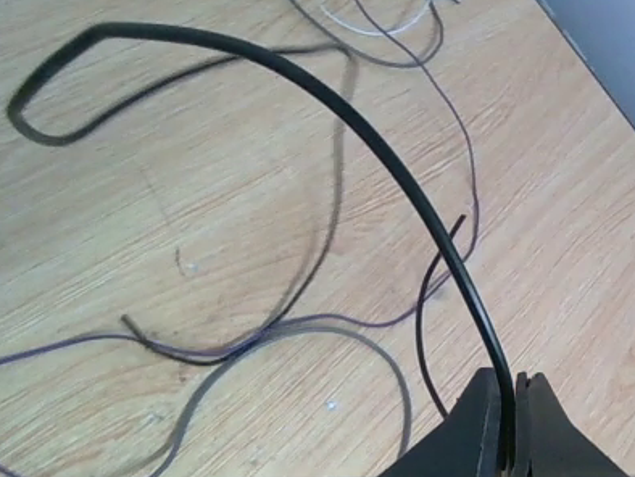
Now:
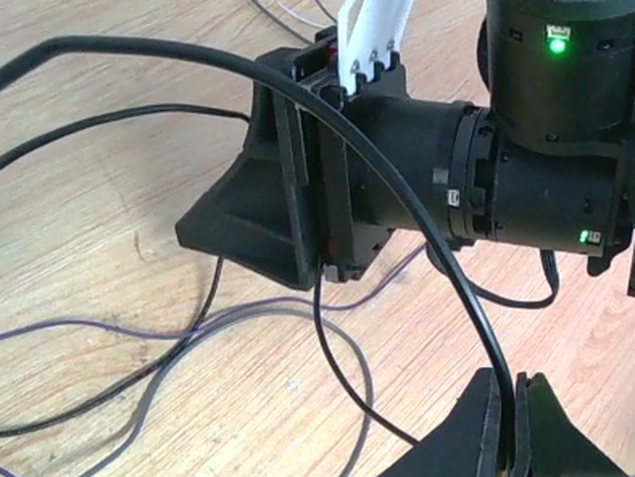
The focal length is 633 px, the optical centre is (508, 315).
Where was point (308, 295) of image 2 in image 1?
[347, 312]
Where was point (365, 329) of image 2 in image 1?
[404, 347]
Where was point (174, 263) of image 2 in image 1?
[214, 278]
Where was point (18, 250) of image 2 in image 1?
[60, 265]
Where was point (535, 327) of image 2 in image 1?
[573, 346]
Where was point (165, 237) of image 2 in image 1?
[204, 252]
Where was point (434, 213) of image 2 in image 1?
moved
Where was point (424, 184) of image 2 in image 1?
moved
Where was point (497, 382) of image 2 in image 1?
on the gripper
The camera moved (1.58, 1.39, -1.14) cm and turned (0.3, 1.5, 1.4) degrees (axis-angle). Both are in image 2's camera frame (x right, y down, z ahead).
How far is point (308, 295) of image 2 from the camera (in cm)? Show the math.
Match in image 1: (347, 312)
Lens distortion: small
Without the rotation = (347, 312) rotated by (-0.3, -1.5, -1.4) degrees = (329, 319)
Shift in y = 319 − 295 = 24 px
Pixels from centre = 319 − 315 = 4 px
Depth = (focal length × move down − pixels from centre × move ahead) / shift = (633 × 1.39 − 4 × (-1.14)) / 24 = (879.87 − (-4.56)) / 24 = 884.43 / 24 = 36.9 cm
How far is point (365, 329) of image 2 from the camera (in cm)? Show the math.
Match in image 1: (404, 347)
Lens distortion: small
Without the rotation = (404, 347) rotated by (-0.3, -1.5, -1.4) degrees = (388, 353)
Shift in y = 353 − 329 = 24 px
Pixels from centre = 353 − 315 = 38 px
Depth = (focal length × move down − pixels from centre × move ahead) / shift = (633 × 1.39 − 38 × (-1.14)) / 24 = (879.87 − (-43.32)) / 24 = 923.19 / 24 = 38.5 cm
